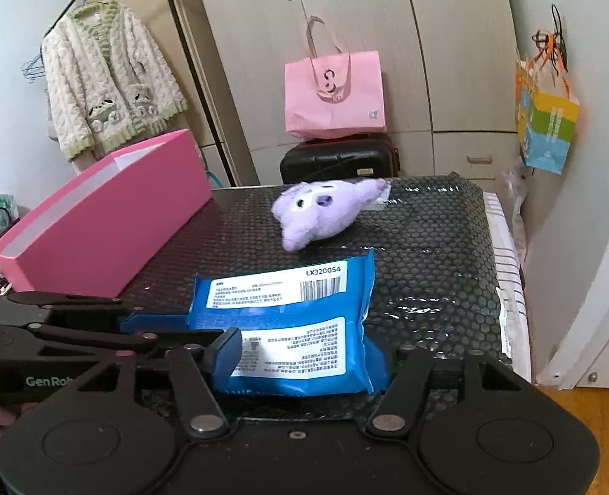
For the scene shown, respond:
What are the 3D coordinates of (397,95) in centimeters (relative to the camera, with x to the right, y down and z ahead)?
(31.1, -51.0, 90.5)

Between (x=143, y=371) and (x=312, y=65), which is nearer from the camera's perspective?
(x=143, y=371)

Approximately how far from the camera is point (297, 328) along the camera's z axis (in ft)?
0.518

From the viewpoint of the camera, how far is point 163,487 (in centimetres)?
3.4

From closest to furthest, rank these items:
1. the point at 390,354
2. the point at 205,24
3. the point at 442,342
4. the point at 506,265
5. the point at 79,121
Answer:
the point at 390,354, the point at 442,342, the point at 506,265, the point at 79,121, the point at 205,24

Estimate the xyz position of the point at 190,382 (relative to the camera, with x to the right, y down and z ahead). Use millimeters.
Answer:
(-30, 36, 73)

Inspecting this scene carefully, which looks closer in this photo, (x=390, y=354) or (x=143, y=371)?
(x=143, y=371)

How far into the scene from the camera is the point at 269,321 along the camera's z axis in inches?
6.57

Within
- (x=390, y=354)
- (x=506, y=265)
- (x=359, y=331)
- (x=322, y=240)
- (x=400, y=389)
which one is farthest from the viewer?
(x=322, y=240)

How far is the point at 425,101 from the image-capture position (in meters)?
0.892

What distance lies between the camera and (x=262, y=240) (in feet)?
1.016

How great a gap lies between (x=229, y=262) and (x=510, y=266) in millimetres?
255

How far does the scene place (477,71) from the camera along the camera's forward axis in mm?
770

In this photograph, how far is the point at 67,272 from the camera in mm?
228

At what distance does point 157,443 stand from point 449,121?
111.5 centimetres

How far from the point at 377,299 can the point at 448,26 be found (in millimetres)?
982

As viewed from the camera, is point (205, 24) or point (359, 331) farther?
point (205, 24)

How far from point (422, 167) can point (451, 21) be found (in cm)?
55.0

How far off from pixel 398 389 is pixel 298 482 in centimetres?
3.7

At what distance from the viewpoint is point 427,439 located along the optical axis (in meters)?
0.045

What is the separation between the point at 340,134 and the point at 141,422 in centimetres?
94.9

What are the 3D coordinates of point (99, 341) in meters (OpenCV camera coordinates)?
(-0.088, 0.039, 0.106)

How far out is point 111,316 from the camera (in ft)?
0.540
